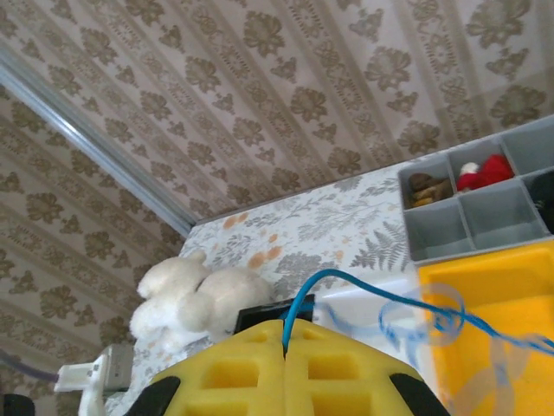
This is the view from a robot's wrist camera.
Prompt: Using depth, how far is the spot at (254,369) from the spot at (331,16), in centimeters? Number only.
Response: 50.3

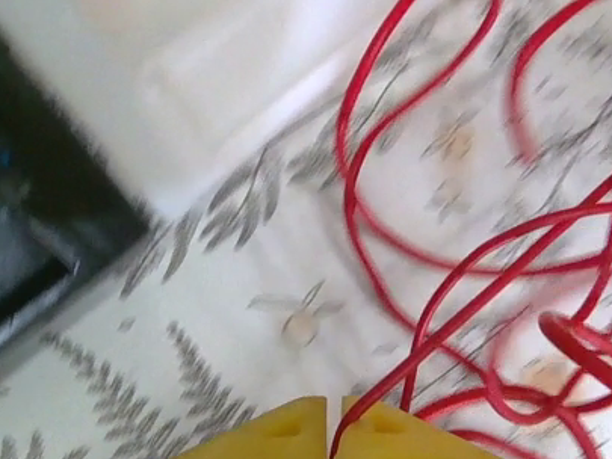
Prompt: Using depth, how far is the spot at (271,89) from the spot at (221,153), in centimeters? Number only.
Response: 1.6

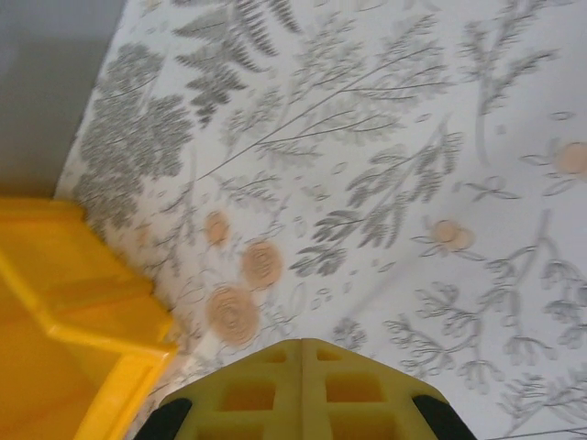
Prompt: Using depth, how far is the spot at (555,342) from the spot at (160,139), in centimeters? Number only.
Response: 24.8

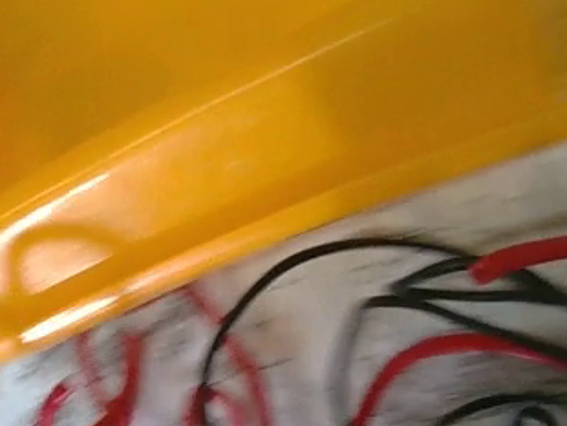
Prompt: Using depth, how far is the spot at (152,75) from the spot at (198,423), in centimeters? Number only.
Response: 6.9

